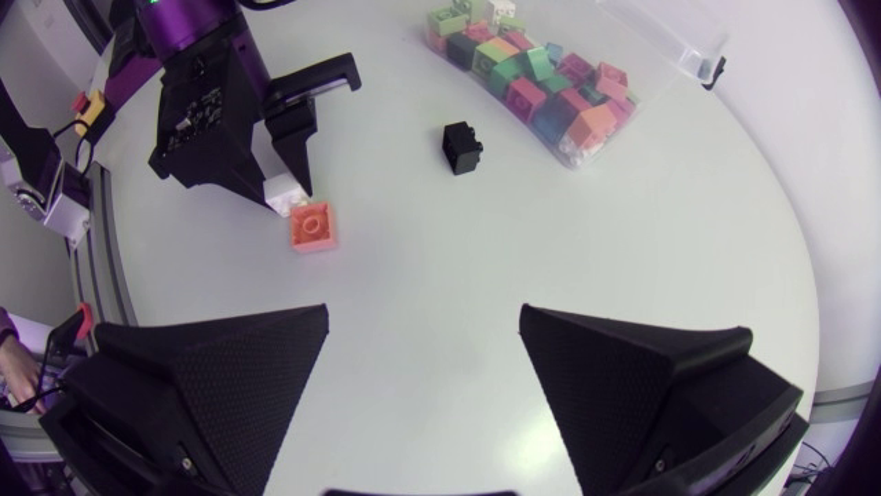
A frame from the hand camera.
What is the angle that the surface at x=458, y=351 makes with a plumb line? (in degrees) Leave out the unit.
90
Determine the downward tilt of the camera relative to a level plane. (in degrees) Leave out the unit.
73
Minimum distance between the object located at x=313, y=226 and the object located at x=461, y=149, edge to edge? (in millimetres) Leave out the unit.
102
